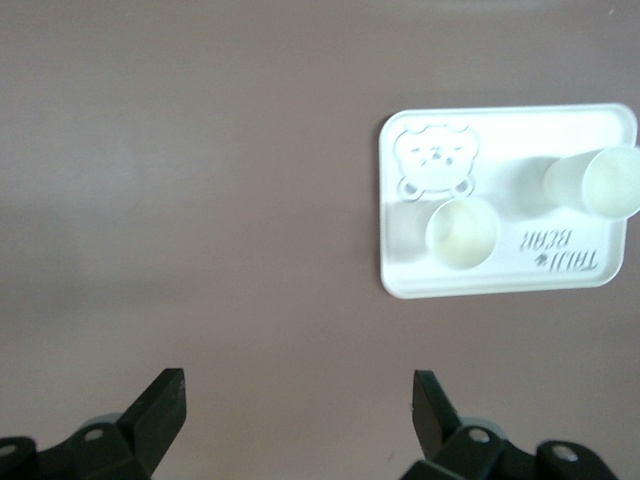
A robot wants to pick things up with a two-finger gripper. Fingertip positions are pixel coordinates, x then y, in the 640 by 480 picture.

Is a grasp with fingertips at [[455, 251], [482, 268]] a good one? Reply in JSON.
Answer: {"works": true}

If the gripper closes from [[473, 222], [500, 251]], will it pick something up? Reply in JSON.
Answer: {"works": true}

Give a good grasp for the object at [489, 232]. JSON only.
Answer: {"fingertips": [[470, 231], [500, 251]]}

